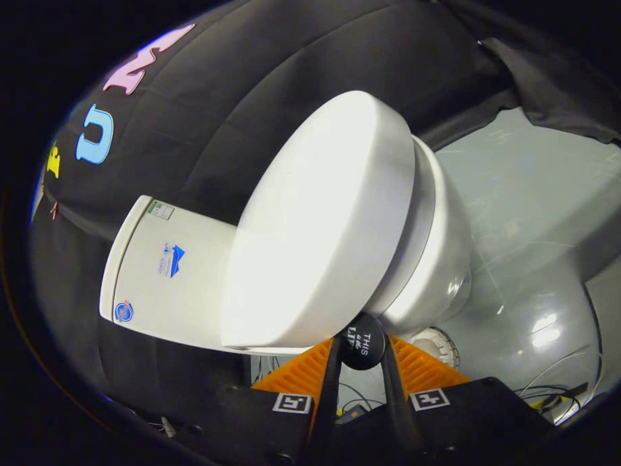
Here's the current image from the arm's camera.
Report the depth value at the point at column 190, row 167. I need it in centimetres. 66.6 centimetres
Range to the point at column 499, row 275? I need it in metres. 0.266 metres
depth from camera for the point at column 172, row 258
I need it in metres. 0.411 metres
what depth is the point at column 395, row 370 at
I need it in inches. 3.1 inches
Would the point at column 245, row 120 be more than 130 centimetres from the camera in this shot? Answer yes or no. no
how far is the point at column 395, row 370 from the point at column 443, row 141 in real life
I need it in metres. 0.627 metres
